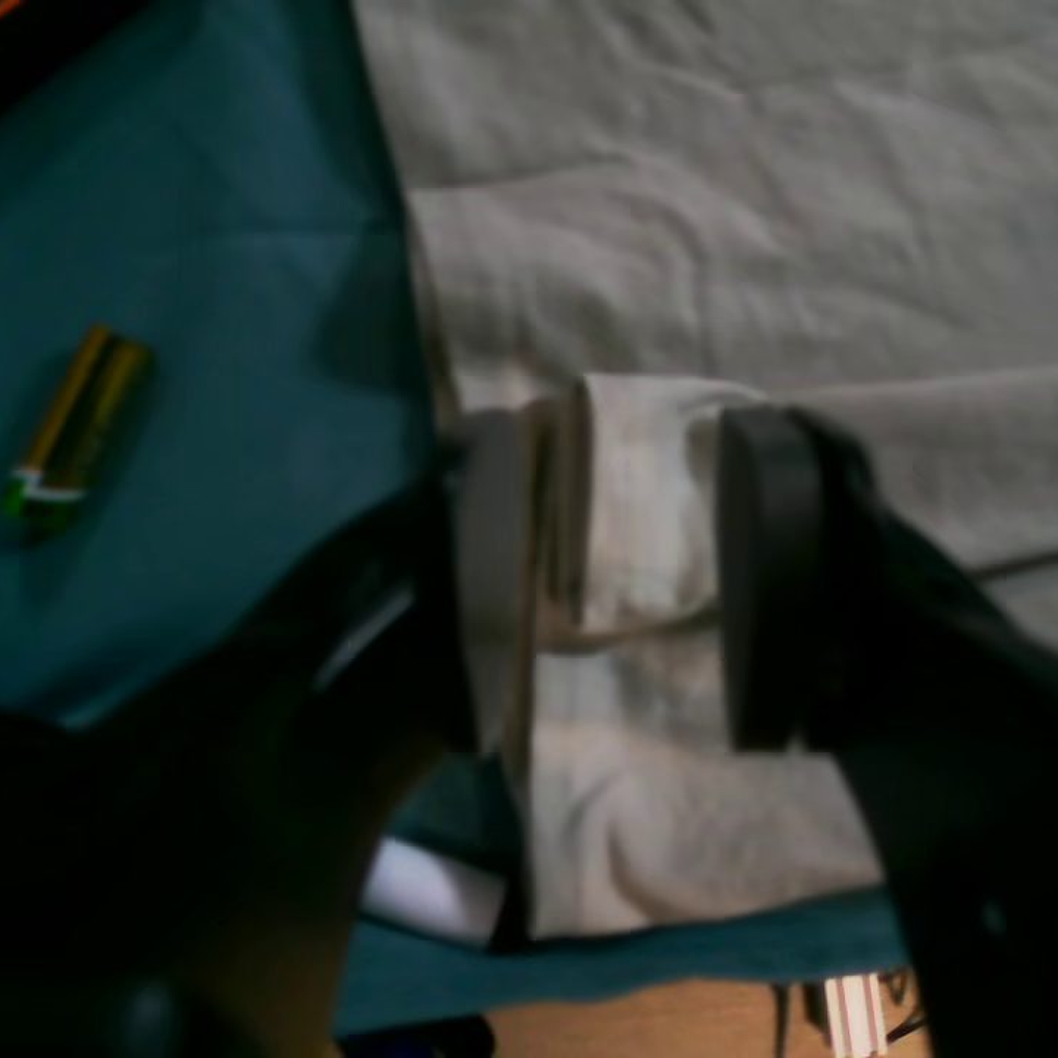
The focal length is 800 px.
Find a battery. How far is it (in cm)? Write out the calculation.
Position in the image: (75, 428)
Edge pixels: (26, 526), (125, 339)
Size in the image = sqrt((125 - 26)**2 + (526 - 339)**2) = 212 px
True size ~ 5.0 cm
Distance from the camera = focal length * true size / size in the image = 800 * 5.0 / 212 = 18.9 cm
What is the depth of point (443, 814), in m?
0.20
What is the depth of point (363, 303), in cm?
20.4
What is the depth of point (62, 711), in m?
0.20
